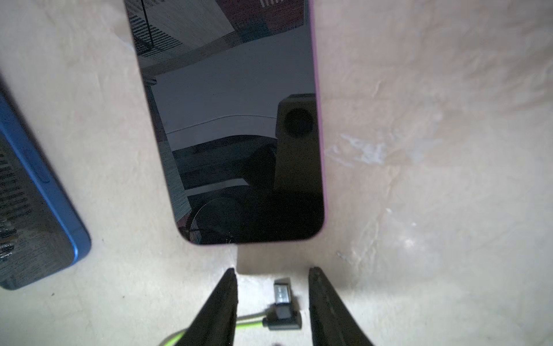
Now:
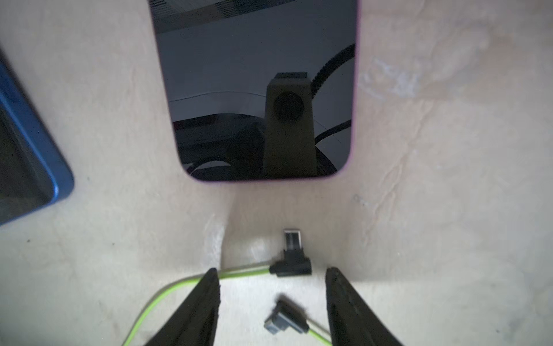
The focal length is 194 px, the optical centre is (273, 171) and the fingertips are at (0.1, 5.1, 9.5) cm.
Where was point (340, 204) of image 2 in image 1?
[323, 259]
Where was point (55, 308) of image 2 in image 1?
out of view
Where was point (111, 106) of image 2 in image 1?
[121, 181]
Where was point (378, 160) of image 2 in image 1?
[355, 219]
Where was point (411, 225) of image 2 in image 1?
[395, 278]
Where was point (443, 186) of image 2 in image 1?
[420, 242]
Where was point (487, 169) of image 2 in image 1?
[460, 225]
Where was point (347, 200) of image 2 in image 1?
[330, 256]
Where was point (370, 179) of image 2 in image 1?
[349, 236]
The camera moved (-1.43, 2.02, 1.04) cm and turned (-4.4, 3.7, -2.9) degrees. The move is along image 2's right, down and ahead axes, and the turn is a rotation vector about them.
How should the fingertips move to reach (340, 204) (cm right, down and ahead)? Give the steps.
Match in image 1: (323, 259)
Lens distortion: small, but non-square pixels can throw off triangulation
Depth by eye ~ 9.1 cm
Right of the camera = (x - centre x) * depth / focal length = (340 - 273) * 9.1 / 194 = 3.1 cm
Down from the camera = (y - centre y) * depth / focal length = (204 - 171) * 9.1 / 194 = 1.5 cm
From the fingertips = (right, down, depth) - fingertips = (3.1, 1.5, 9.1) - (0.1, 5.1, 9.5) = (3.0, -3.6, -0.4) cm
Is that point where the fingertips would close? no
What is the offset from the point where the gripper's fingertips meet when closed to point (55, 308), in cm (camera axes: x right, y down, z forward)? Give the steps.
Match in image 1: out of view, so can't triangulate
Depth by eye ~ 12.1 cm
Right of the camera ~ -13.6 cm
Down from the camera ~ 8.0 cm
From the fingertips = (right, down, depth) - fingertips = (-13.6, 8.0, 12.1) - (0.1, 5.1, 9.5) = (-13.7, 2.9, 2.6) cm
Is that point where the fingertips would close? no
